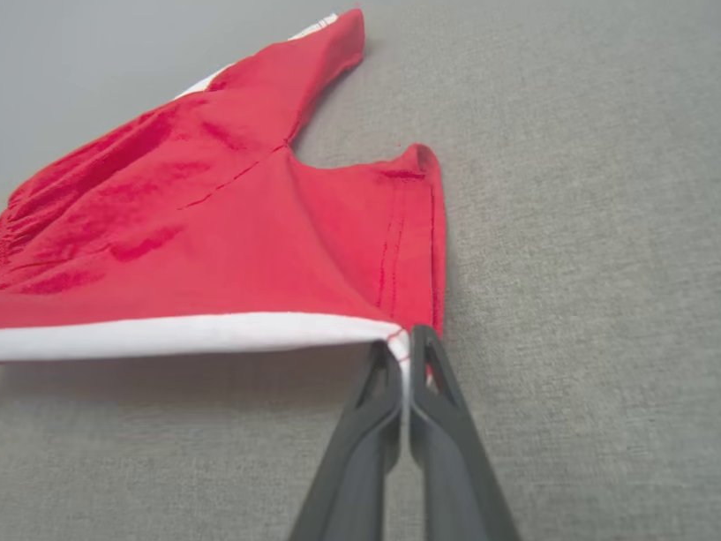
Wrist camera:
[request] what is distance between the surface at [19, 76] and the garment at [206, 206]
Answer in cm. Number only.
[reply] 76.6
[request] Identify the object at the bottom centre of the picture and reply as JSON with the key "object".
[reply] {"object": "gripper fingers"}
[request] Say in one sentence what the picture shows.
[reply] A gripper is pinching the white-trimmed edge of a red cloth item on a grey surface.
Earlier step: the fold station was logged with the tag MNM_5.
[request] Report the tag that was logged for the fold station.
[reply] The fold station was logged with the tag MNM_5.
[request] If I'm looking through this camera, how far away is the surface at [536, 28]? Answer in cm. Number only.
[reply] 24.9
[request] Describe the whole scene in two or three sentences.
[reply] A red piece of fabric with white trim, apparently a garment, is spread over a grey textured surface. Dark gripper fingers reach in from the bottom of the picture and hold the white edge of the fabric. The surface around it is otherwise clear.
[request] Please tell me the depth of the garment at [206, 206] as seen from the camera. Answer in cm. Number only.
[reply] 26.9
